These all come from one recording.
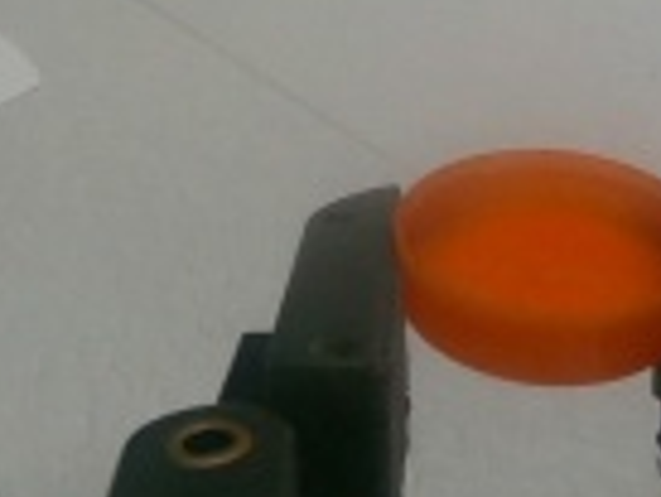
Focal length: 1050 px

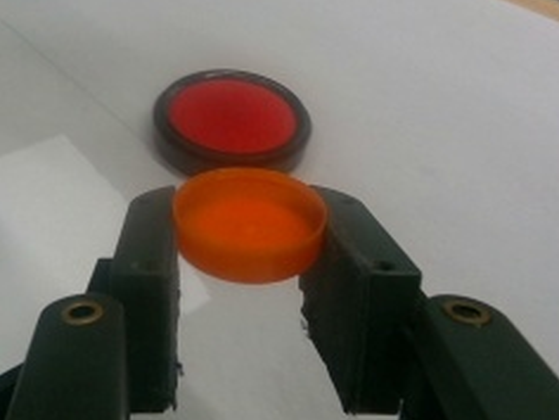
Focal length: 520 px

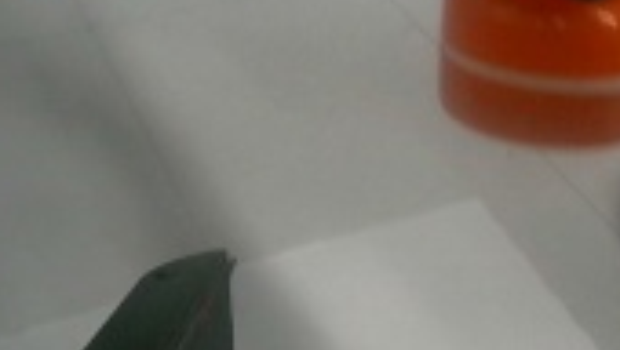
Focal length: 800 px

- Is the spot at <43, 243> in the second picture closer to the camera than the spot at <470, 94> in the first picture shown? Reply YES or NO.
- YES.
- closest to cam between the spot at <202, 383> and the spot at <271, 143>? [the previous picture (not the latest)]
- The spot at <202, 383>.
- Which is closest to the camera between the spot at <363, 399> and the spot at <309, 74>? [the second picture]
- The spot at <363, 399>.
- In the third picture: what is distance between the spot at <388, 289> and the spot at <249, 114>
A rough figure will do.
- 7 centimeters.
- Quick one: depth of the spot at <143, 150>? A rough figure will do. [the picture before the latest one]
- 21 centimeters.
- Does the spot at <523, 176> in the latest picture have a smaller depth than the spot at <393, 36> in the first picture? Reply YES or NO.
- YES.
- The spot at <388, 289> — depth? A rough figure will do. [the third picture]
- 17 centimeters.
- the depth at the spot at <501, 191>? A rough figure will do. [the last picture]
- 20 centimeters.
